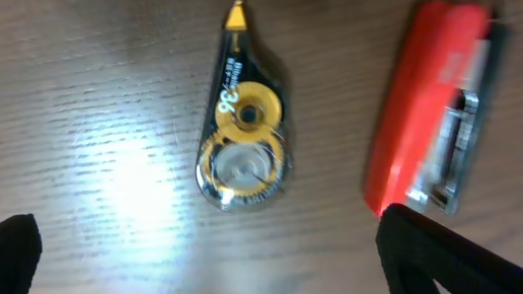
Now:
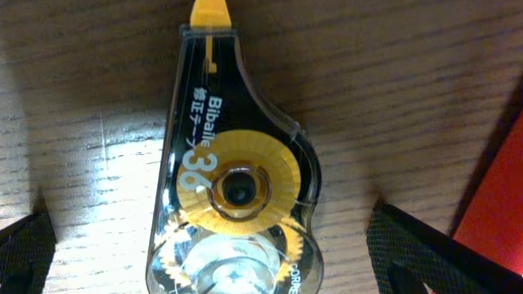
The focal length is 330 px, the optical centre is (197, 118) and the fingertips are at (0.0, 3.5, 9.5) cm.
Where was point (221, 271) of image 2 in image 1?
[237, 166]
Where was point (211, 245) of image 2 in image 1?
[232, 150]
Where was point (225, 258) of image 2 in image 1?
[240, 158]
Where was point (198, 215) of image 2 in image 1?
[226, 130]
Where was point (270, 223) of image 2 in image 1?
[264, 135]
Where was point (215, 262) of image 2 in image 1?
[234, 161]
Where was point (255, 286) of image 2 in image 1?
[256, 176]
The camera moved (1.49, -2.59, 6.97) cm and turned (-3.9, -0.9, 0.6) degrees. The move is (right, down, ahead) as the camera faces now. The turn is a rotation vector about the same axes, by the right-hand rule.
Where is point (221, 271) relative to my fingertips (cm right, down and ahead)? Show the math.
Match in image 1: (237, 166)
Lens distortion: small
Without the rotation = (237, 166) rotated by (3.9, 0.9, -0.6) degrees = (242, 143)
Shift in y = 143 - 271 = -128 px
Pixels from centre = 143 - 118 = 25 px
Depth = (focal length × move down - pixels from centre × move ahead) / shift = (330 × (-2.59) - 25 × 6.97) / (-128) = (-854.7 - 174.25) / (-128) = -1028.95 / (-128) = 8.0 cm
Right of the camera = (x - centre x) × depth / focal length = (221 - 197) × 8.0 / 330 = 0.6 cm
Down from the camera = (y - centre y) × depth / focal length = (271 - 118) × 8.0 / 330 = 3.7 cm
Offset = (right, down, depth) - fingertips = (0.6, 3.7, 8.0) - (0.0, 3.5, 9.5) = (0.6, 0.2, -1.5) cm
Between the fingers? yes
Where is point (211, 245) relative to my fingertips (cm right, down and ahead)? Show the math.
Match in image 1: (232, 150)
Lens distortion: small
Without the rotation = (232, 150) rotated by (3.9, 0.9, -0.6) degrees = (237, 127)
Shift in y = 127 - 245 = -118 px
Pixels from centre = 127 - 118 = 9 px
Depth = (focal length × move down - pixels from centre × move ahead) / shift = (330 × (-2.59) - 9 × 6.97) / (-118) = (-854.7 - 62.73) / (-118) = -917.43 / (-118) = 7.8 cm
Right of the camera = (x - centre x) × depth / focal length = (211 - 197) × 7.8 / 330 = 0.3 cm
Down from the camera = (y - centre y) × depth / focal length = (245 - 118) × 7.8 / 330 = 3.0 cm
Offset = (right, down, depth) - fingertips = (0.3, 3.0, 7.8) - (0.0, 3.5, 9.5) = (0.3, -0.5, -1.7) cm
Between the fingers? maybe
